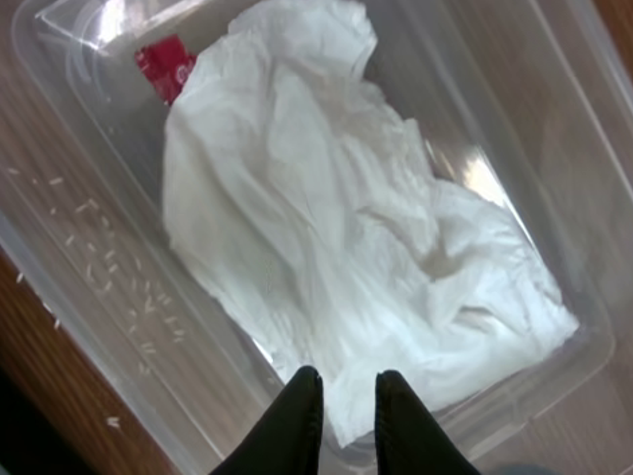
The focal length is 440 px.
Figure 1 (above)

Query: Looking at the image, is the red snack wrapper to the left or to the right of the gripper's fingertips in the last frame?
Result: Left.
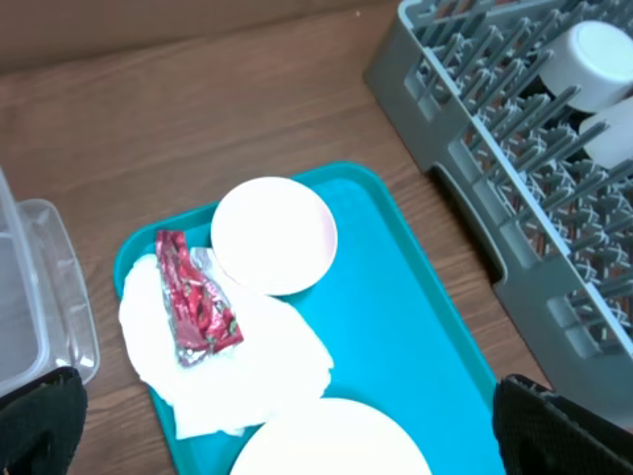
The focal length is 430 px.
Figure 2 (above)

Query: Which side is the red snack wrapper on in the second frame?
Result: Left.
